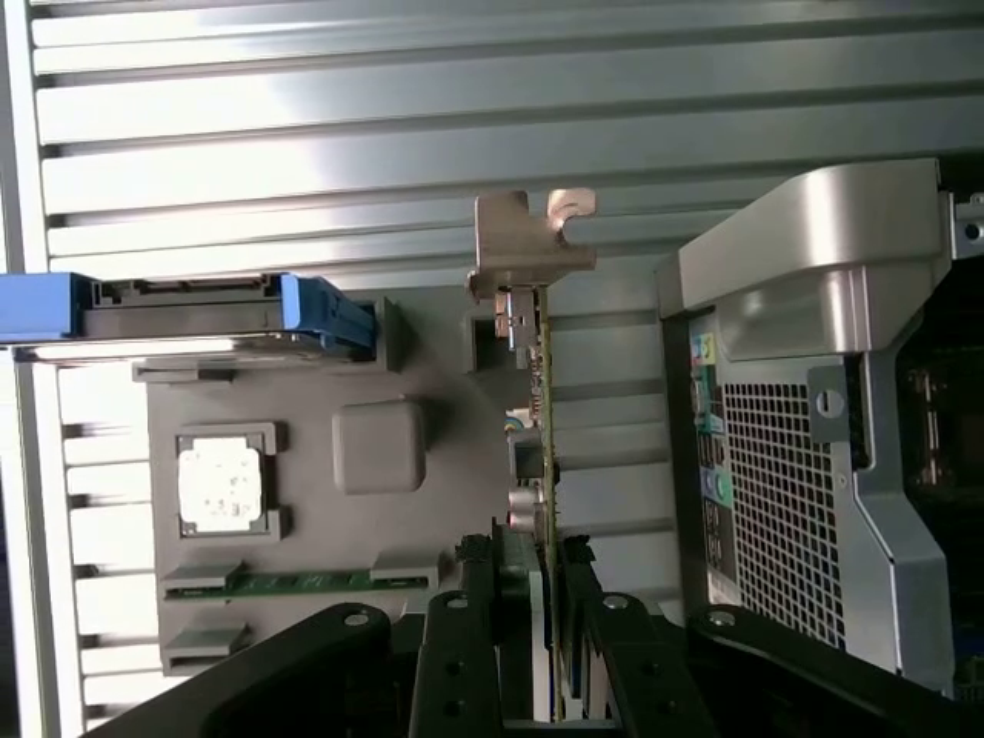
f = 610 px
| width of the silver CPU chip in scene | 4.4cm |
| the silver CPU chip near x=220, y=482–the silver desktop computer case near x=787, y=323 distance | 28.1cm |
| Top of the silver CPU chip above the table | 2.3cm |
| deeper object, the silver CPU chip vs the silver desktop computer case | the silver CPU chip |
